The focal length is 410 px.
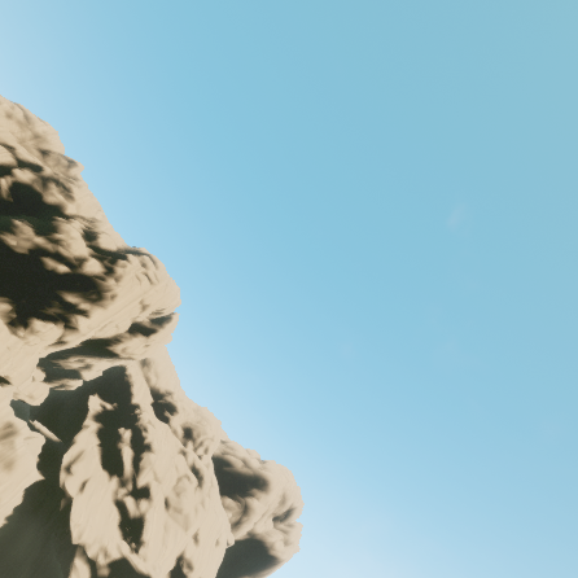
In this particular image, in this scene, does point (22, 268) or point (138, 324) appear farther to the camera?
point (138, 324)

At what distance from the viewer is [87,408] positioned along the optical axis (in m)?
52.5

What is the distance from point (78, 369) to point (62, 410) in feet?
33.9

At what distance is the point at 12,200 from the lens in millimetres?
40605

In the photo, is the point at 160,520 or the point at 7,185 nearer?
the point at 7,185

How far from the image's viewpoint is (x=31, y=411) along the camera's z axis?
54373 millimetres

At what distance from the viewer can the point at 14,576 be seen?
1313 inches

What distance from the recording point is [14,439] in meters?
32.4

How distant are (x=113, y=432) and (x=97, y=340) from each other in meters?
15.1

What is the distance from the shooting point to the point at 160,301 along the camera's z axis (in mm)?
45158

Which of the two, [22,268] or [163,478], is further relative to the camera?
[163,478]

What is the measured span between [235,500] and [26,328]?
163 feet

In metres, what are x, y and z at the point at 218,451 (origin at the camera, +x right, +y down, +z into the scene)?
(-13.48, 29.99, 73.87)

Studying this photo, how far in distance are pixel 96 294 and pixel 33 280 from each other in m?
5.25

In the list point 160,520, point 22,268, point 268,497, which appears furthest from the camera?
point 268,497

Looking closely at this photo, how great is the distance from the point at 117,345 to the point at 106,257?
9709 mm

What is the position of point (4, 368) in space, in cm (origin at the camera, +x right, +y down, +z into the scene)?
(-2246, 632, 3119)

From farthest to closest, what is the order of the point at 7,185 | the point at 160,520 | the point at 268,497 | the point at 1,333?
the point at 268,497
the point at 160,520
the point at 7,185
the point at 1,333

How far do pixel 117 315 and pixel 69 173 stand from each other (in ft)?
70.6

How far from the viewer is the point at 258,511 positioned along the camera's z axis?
70.9 m

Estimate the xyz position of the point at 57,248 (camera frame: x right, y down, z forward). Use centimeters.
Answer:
(-2131, -358, 3707)

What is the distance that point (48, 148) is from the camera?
50492 mm

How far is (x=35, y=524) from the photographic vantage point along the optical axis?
36.4 m
